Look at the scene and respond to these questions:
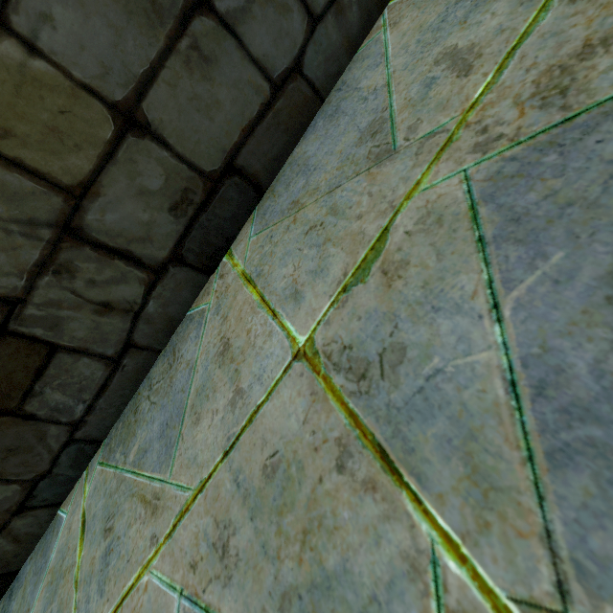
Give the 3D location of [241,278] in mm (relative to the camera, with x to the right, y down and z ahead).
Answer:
(-242, -106, 1146)

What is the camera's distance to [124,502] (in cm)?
108

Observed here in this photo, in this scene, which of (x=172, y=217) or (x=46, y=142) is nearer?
(x=46, y=142)

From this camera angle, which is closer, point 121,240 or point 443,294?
point 443,294

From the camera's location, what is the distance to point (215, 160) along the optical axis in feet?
3.81

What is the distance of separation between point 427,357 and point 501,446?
0.17 m

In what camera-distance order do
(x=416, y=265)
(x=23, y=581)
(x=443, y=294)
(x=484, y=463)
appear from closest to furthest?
1. (x=484, y=463)
2. (x=443, y=294)
3. (x=416, y=265)
4. (x=23, y=581)

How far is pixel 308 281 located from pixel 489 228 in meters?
0.46

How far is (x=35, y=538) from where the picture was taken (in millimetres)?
1459

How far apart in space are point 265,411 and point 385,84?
1.08 m

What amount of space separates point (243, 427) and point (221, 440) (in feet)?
0.31

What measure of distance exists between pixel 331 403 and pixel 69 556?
1.36m

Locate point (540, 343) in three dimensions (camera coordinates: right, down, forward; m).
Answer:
(0.35, 0.05, 0.45)

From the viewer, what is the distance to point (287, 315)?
2.88 feet

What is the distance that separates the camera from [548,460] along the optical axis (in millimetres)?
399

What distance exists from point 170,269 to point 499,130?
1.15 m

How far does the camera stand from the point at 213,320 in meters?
1.17

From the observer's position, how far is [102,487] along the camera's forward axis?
1248mm

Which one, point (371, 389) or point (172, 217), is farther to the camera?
point (172, 217)

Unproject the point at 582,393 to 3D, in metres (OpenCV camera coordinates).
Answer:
(0.36, 0.11, 0.40)

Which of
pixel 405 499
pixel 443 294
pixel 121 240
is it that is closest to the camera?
pixel 405 499

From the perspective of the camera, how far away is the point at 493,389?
18.5 inches

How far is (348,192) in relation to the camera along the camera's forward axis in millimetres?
915
